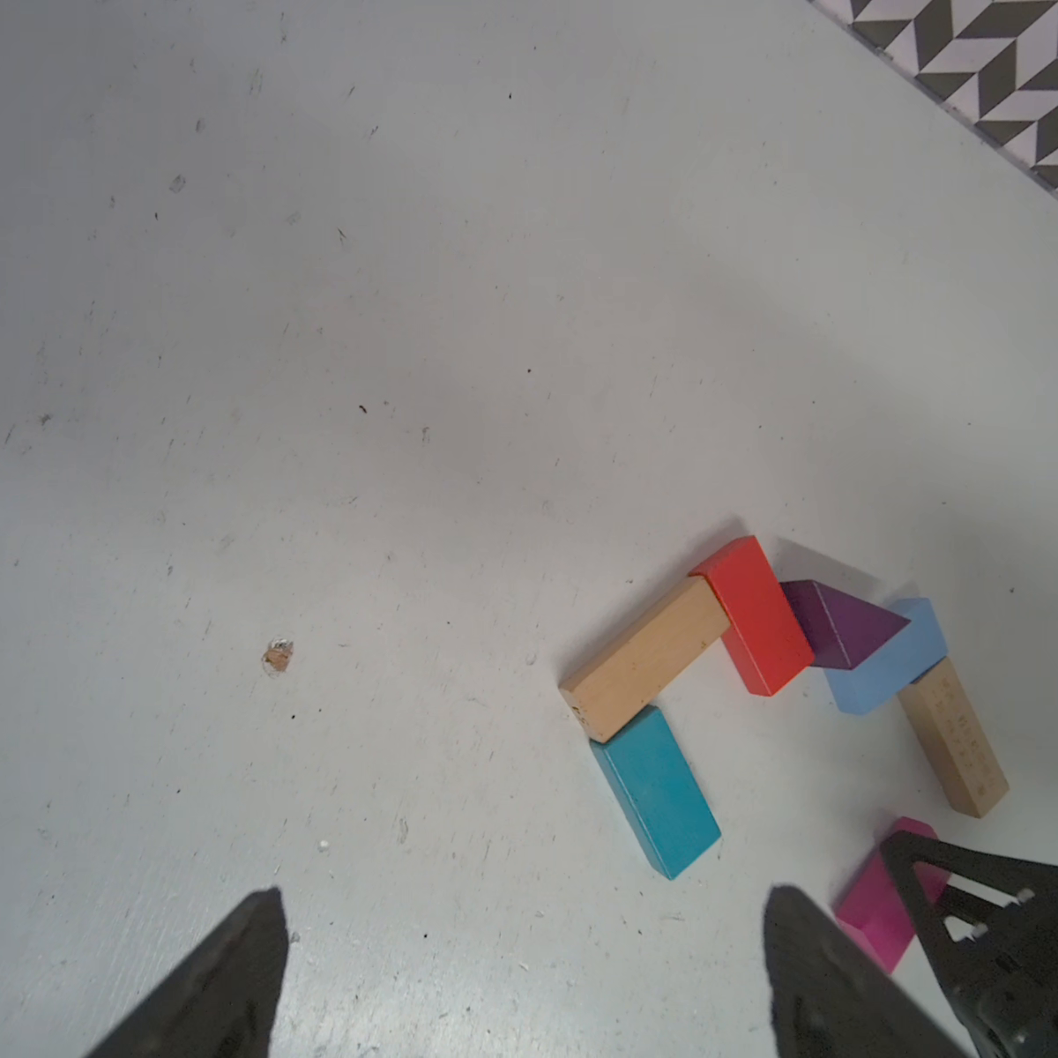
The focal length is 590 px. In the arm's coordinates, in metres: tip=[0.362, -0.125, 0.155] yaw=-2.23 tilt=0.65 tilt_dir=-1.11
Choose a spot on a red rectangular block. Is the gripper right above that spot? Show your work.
Red rectangular block: pixel (770, 648)
Where the gripper would land: (365, 738)
Offset right in the image ~ 0.170 m
Offset up in the image ~ 0.030 m
Image right, in the arm's axes = (cos(yaw), sin(yaw)) = (cos(-2.23), sin(-2.23)) = (-0.612, -0.790)
Image up, in the arm's axes = (-sin(yaw), cos(yaw)) = (0.790, -0.612)
Move = offset right * image right + offset up * image up = 0.170 * (-0.612, -0.790) + 0.030 * (0.790, -0.612) = (-0.080, -0.153) m
Goal = tip + move = (0.362, -0.125) + (-0.080, -0.153) = (0.282, -0.278) m
Distance to move = sqrt((-0.080)**2 + (-0.153)**2) = 0.173 m
Lined up (within 0.02 m)? 0.173 >= 0.02, so no
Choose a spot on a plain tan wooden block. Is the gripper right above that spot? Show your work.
Plain tan wooden block: pixel (651, 651)
Where the gripper would land: (365, 738)
Offset right in the image ~ 0.113 m
Offset up in the image ~ 0.029 m
Image right, in the arm's axes = (cos(yaw), sin(yaw)) = (cos(-2.23), sin(-2.23)) = (-0.612, -0.790)
Image up, in the arm's axes = (-sin(yaw), cos(yaw)) = (0.790, -0.612)
Move = offset right * image right + offset up * image up = 0.113 * (-0.612, -0.790) + 0.029 * (0.790, -0.612) = (-0.046, -0.107) m
Goal = tip + move = (0.362, -0.125) + (-0.046, -0.107) = (0.316, -0.232) m
Distance to move = sqrt((-0.046)**2 + (-0.107)**2) = 0.116 m
Lined up (within 0.02 m)? 0.116 >= 0.02, so no
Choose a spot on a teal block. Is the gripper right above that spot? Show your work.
Teal block: pixel (640, 758)
Where the gripper would land: (365, 738)
Offset right in the image ~ 0.107 m
Offset up in the image ~ -0.011 m
Image right, in the arm's axes = (cos(yaw), sin(yaw)) = (cos(-2.23), sin(-2.23)) = (-0.612, -0.790)
Image up, in the arm's axes = (-sin(yaw), cos(yaw)) = (0.790, -0.612)
Move = offset right * image right + offset up * image up = 0.107 * (-0.612, -0.790) + (-0.011) * (0.790, -0.612) = (-0.074, -0.078) m
Goal = tip + move = (0.362, -0.125) + (-0.074, -0.078) = (0.288, -0.203) m
Distance to move = sqrt((-0.074)**2 + (-0.078)**2) = 0.108 m
Lined up (within 0.02 m)? 0.108 >= 0.02, so no
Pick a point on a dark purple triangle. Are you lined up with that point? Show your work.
Dark purple triangle: pixel (845, 626)
Where the gripper would land: (365, 738)
Offset right in the image ~ 0.199 m
Offset up in the image ~ 0.039 m
Image right, in the arm's axes = (cos(yaw), sin(yaw)) = (cos(-2.23), sin(-2.23)) = (-0.612, -0.790)
Image up, in the arm's axes = (-sin(yaw), cos(yaw)) = (0.790, -0.612)
Move = offset right * image right + offset up * image up = 0.199 * (-0.612, -0.790) + 0.039 * (0.790, -0.612) = (-0.091, -0.181) m
Goal = tip + move = (0.362, -0.125) + (-0.091, -0.181) = (0.271, -0.306) m
Distance to move = sqrt((-0.091)**2 + (-0.181)**2) = 0.203 m
Lined up (within 0.02 m)? 0.203 >= 0.02, so no
